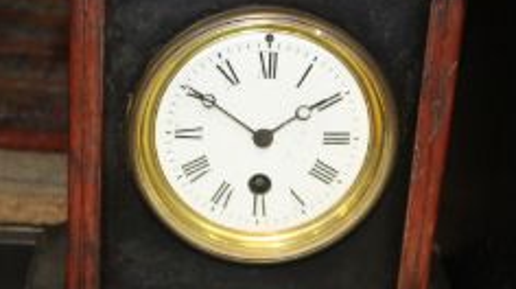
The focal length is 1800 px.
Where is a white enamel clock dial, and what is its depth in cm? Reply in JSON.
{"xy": [263, 134], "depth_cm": 88.0}
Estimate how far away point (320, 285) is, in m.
0.922
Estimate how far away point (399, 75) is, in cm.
88.2
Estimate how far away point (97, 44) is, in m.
0.867
